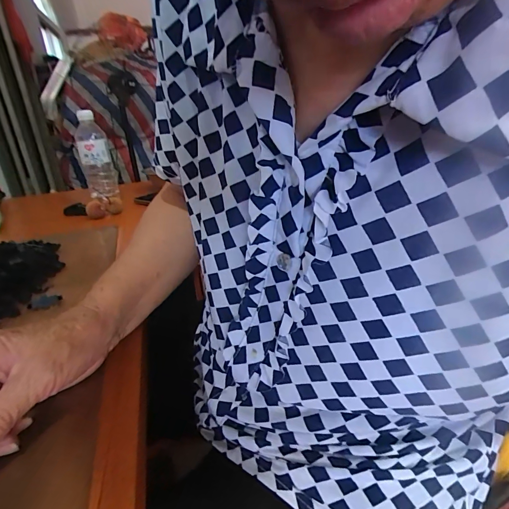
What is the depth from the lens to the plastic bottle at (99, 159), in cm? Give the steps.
Edges: (80, 109), (106, 198)
Real size across the view: about 21.5 cm
Size in pixels = sqrt((106 - 80)^2 + (198 - 109)^2) = 93 px
Focal length: about 340 px
Depth = focal length * real size / size in pixels = 340 * 21.5 / 93 = 78.6 cm
